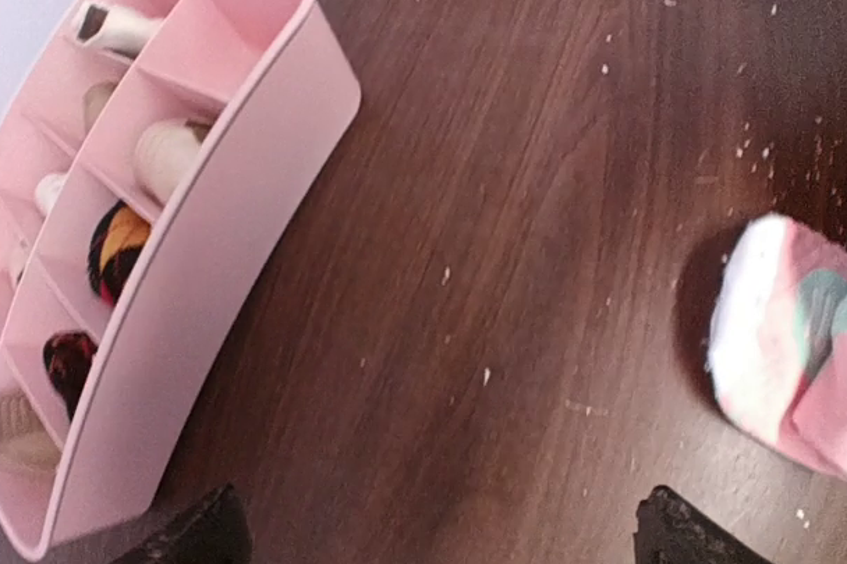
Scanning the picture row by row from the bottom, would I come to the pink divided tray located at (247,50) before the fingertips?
no
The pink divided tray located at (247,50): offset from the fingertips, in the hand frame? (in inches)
4.8 left / 4.4 up / 8.9 forward
